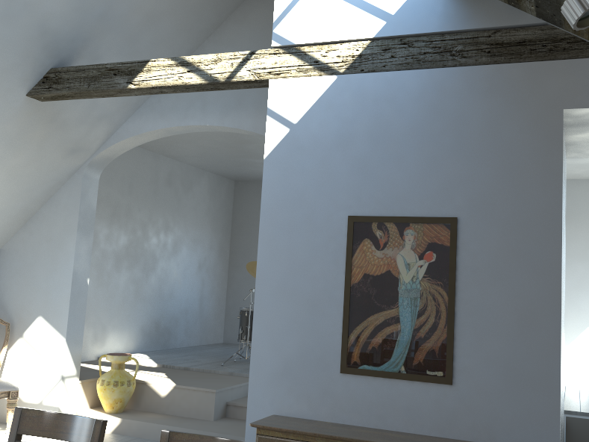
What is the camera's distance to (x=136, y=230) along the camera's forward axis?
31.5ft

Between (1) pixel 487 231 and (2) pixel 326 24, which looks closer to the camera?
(1) pixel 487 231

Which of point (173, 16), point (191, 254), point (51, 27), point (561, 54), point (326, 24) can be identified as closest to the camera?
point (561, 54)

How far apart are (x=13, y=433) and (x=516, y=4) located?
3690mm

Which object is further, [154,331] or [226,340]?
[226,340]

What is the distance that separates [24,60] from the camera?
18.0 ft

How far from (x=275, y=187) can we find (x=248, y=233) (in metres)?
7.33

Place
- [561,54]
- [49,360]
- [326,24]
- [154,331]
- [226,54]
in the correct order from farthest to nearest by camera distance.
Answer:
[154,331] > [49,360] > [226,54] > [326,24] > [561,54]

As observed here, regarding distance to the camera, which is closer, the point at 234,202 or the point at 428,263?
the point at 428,263

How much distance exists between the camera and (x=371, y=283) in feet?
14.4

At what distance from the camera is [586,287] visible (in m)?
9.72

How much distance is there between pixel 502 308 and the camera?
4.04 metres

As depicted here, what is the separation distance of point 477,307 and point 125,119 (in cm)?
432

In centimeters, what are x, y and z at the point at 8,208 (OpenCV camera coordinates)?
(-294, -13, 691)

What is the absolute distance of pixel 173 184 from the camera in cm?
1043

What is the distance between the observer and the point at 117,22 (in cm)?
577

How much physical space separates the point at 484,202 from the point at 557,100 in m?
0.78

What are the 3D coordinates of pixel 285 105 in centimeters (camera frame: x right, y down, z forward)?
(-6, -84, 479)

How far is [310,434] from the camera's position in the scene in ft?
13.3

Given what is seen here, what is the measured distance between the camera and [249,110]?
6.36 metres

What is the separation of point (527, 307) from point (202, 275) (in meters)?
7.90

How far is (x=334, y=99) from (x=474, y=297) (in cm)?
166

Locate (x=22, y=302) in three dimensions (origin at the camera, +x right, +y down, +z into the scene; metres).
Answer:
(-2.89, 0.86, 7.18)
